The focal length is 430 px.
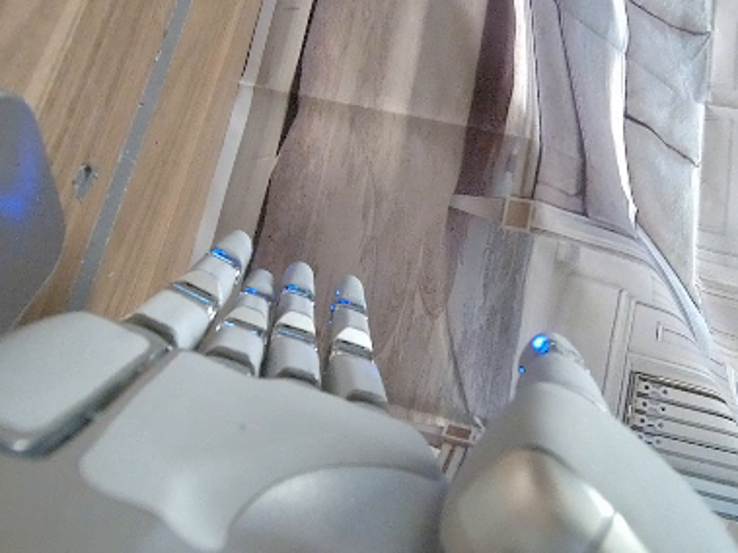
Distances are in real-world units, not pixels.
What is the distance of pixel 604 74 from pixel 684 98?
17.2 cm

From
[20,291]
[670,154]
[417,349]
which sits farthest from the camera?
[670,154]

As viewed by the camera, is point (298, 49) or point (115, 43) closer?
point (115, 43)

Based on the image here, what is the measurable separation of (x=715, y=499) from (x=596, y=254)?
226mm

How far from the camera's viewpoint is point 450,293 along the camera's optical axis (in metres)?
0.377

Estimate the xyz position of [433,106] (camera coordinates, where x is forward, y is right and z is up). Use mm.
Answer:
(402, 60, 146)

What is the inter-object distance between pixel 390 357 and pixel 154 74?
0.249 meters

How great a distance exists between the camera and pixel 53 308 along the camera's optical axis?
19.4cm

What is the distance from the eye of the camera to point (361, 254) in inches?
15.10

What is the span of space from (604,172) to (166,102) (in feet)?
1.242

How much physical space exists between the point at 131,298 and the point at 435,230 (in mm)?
242

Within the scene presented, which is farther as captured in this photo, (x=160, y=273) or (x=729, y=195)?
(x=729, y=195)

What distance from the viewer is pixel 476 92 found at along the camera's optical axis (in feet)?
1.314

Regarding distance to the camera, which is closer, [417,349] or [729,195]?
[417,349]

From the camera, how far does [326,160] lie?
401 mm

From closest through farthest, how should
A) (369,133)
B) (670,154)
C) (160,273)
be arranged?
(160,273) → (369,133) → (670,154)

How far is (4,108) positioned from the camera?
0.108 metres

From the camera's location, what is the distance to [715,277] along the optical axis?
542mm

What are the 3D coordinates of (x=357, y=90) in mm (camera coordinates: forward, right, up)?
(411, -11, 162)

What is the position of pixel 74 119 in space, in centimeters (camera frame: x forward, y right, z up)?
(17.6, -11.7, 5.8)

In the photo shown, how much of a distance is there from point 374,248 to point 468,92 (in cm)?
16.1

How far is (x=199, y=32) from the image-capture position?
0.290m

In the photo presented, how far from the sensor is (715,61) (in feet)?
1.998
